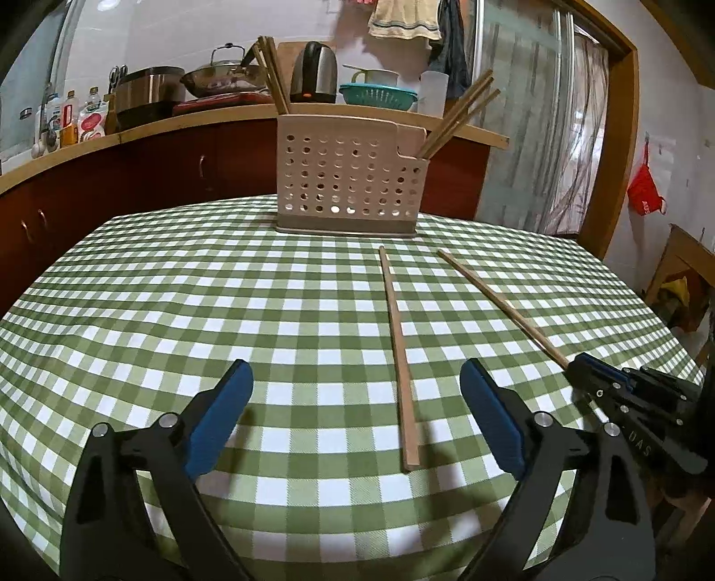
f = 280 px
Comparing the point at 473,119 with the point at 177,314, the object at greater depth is the point at 473,119.
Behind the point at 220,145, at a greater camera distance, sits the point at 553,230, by 109.8 cm.
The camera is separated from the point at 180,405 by 12.5 cm.
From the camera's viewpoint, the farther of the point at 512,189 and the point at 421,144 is the point at 512,189.
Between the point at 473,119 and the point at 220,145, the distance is 118.7 cm.
